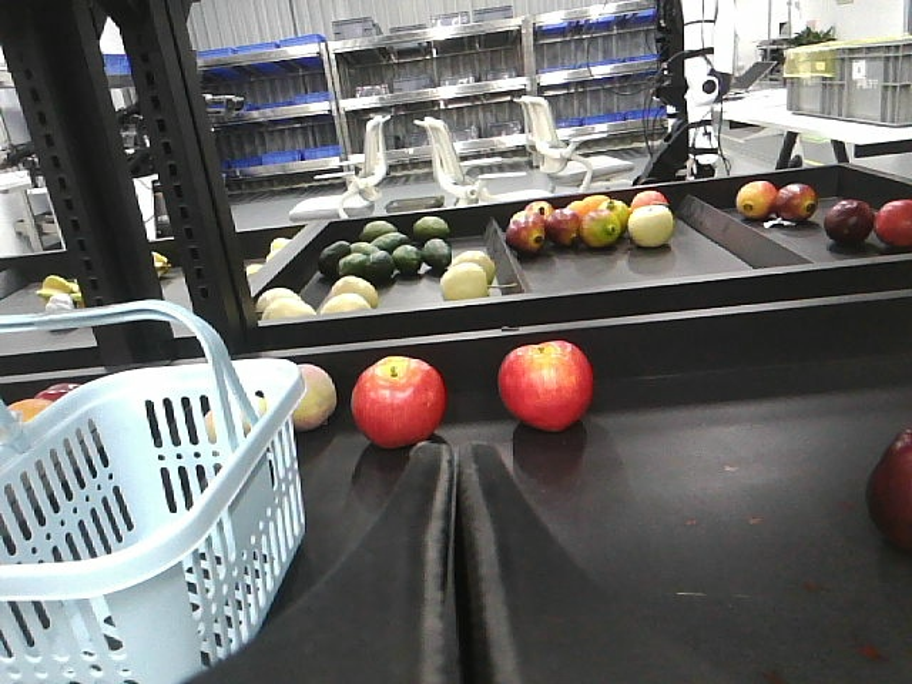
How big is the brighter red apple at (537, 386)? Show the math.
Actual span ≈ 9.5 cm
Endpoints: (499, 386), (593, 386)
Span in pixels = 593 − 499 = 94 px
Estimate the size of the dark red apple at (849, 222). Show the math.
Actual span ≈ 7.3 cm
Endpoints: (849, 200), (849, 244)
Span in pixels = 244 − 200 = 44 px
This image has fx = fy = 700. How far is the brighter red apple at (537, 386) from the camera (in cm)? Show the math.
Depth = focal length × actual span ÷ span in pixels = 700 × 9.5 ÷ 94 = 70.7 cm
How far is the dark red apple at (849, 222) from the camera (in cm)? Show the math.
Depth = focal length × actual span ÷ span in pixels = 700 × 7.3 ÷ 44 = 116.1 cm
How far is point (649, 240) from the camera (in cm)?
131.6
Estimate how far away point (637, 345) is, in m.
0.811
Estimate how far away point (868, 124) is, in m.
2.048
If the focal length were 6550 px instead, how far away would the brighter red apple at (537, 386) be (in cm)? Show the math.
Depth = focal length × actual span ÷ span in pixels = 6550 × 9.5 ÷ 94 = 662.0 cm
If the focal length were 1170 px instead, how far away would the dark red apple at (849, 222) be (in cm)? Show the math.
Depth = focal length × actual span ÷ span in pixels = 1170 × 7.3 ÷ 44 = 194.1 cm
